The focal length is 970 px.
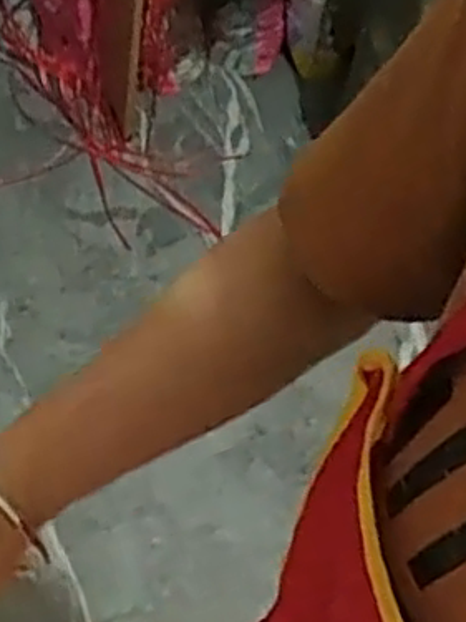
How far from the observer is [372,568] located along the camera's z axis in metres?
0.245

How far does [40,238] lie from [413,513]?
1.589 meters

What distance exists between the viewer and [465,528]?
236mm

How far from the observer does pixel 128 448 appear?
15.94 inches

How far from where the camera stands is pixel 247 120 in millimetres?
2022

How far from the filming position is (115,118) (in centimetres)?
217.1

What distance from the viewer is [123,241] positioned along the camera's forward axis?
6.006 ft

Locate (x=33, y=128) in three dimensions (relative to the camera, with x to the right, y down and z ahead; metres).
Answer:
(-0.413, -0.379, 1.964)

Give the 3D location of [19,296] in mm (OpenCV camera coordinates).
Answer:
(-374, -27, 1676)

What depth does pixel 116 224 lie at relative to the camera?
1.855 meters

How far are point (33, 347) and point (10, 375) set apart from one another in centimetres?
7.0

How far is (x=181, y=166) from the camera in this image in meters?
1.970

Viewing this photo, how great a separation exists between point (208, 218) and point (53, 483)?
1.574 m

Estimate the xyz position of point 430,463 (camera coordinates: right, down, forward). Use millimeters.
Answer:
(48, 36, 247)

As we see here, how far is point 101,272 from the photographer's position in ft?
5.784
